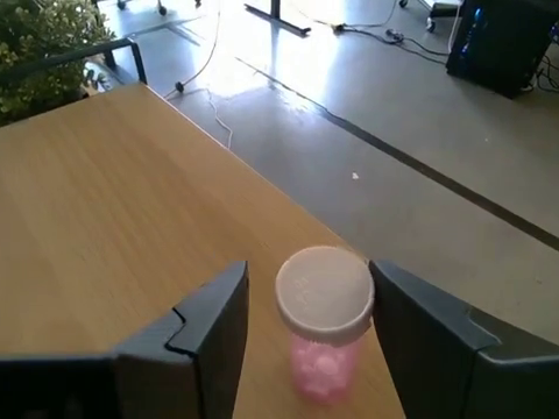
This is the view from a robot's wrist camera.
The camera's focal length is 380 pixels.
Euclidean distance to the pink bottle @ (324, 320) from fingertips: 0.020 m
